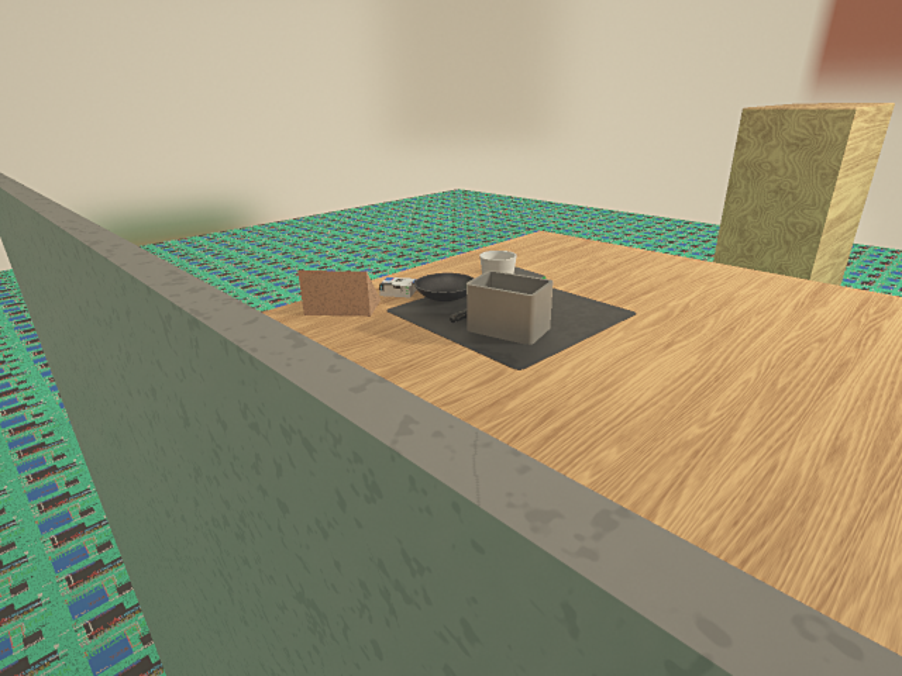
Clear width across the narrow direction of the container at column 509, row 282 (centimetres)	7.8 cm
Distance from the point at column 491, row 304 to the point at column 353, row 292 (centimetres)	26.9 cm
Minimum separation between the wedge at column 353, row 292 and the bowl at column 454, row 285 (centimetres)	7.5 cm
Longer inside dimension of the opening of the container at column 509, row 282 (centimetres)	11.4 cm
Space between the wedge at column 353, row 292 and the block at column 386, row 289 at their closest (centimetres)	2.3 cm
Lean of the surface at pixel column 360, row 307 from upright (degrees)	0 degrees
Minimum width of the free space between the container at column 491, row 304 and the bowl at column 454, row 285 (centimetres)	6.8 cm
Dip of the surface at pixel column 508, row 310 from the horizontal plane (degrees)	90 degrees
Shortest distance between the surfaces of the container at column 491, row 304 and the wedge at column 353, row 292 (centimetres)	19.3 cm
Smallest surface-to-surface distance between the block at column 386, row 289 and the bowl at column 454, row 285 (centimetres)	1.0 cm
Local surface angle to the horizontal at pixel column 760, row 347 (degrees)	0 degrees
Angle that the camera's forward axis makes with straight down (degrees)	65 degrees
